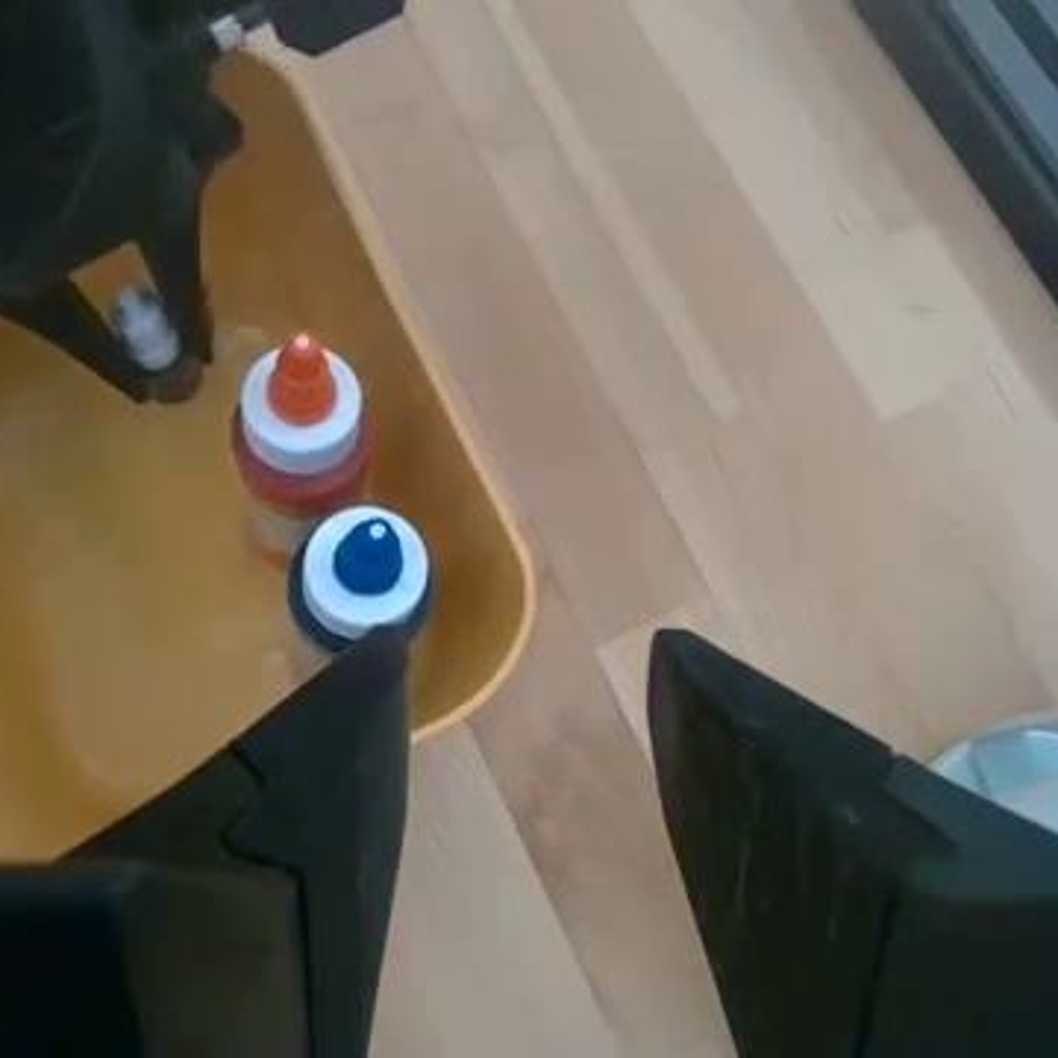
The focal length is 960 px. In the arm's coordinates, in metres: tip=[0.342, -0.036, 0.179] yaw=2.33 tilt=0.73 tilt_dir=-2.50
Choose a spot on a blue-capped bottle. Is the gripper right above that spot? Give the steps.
Blue-capped bottle: at (362, 562)
Where the gripper would land: (420, 817)
Error right in the picture ≈ -0.020 m
Error up in the picture ≈ 0.045 m
Picture right, in the arm's axes = (cos(yaw), sin(yaw)) = (cos(2.33), sin(2.33)) = (-0.688, 0.725)
Picture up, in the arm's axes = (-sin(yaw), cos(yaw)) = (-0.725, -0.688)
Move = error right * picture right + error up * picture up = -0.020 * (-0.688, 0.725) + 0.045 * (-0.725, -0.688) = (-0.019, -0.045) m
Goal = tip + move = (0.342, -0.036) + (-0.019, -0.045) = (0.323, -0.081) m
Distance to move = sqrt((-0.019)^2 + (-0.045)^2) = 0.049 m
Lined up (within 0.02 m)? 0.049 >= 0.02, so no
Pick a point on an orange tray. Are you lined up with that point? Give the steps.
Orange tray: at (101, 601)
Where the gripper would land: (420, 817)
Error right in the picture ≈ -0.099 m
Error up in the picture ≈ 0.062 m
Picture right, in the arm's axes = (cos(yaw), sin(yaw)) = (cos(2.33), sin(2.33)) = (-0.688, 0.725)
Picture up, in the arm's axes = (-sin(yaw), cos(yaw)) = (-0.725, -0.688)
Move = error right * picture right + error up * picture up = -0.099 * (-0.688, 0.725) + 0.062 * (-0.725, -0.688) = (0.023, -0.114) m
Goal = tip + move = (0.342, -0.036) + (0.023, -0.114) = (0.365, -0.150) m
Distance to move = sqrt(0.023^2 + (-0.114)^2) = 0.116 m
Lined up (within 0.02 m)? 0.116 >= 0.02, so no
